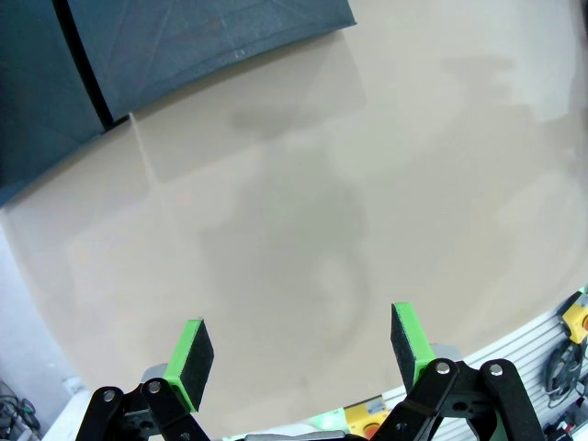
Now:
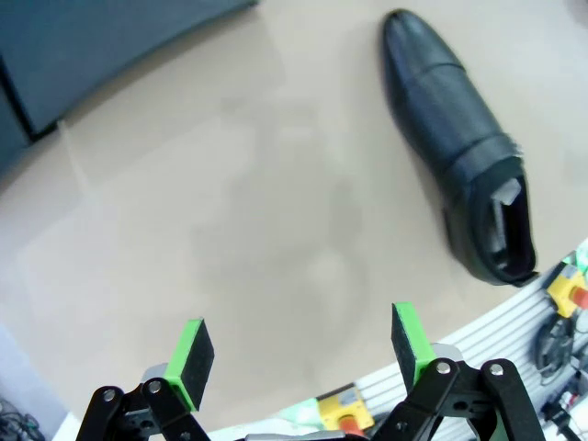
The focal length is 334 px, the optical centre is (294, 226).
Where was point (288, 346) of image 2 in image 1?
[337, 353]
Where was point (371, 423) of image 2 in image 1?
hidden
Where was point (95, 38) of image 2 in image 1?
[194, 35]
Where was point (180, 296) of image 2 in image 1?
[241, 298]
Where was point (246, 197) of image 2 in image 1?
[319, 209]
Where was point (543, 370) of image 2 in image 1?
[551, 393]
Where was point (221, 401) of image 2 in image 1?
[263, 404]
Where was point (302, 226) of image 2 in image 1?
[367, 240]
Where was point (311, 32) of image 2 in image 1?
[391, 61]
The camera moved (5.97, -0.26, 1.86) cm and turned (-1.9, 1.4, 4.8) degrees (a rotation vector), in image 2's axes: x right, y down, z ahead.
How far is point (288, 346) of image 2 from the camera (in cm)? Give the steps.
Match in image 1: (337, 353)
Lens distortion: too large to triangulate
Depth by eye ≈ 35.0 cm
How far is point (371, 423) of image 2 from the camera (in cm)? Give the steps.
Match in image 1: hidden, so can't triangulate
Depth by eye ≈ 49.6 cm
